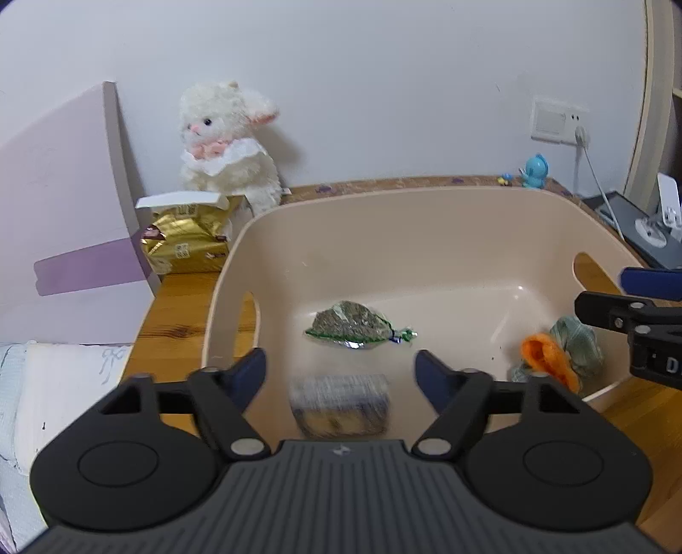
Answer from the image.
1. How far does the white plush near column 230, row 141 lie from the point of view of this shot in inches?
15.7 inches
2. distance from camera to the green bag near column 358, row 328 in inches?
10.7 inches
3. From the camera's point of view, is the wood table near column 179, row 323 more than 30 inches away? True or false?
false
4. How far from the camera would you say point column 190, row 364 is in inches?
11.0 inches
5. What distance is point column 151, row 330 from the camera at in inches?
12.4 inches
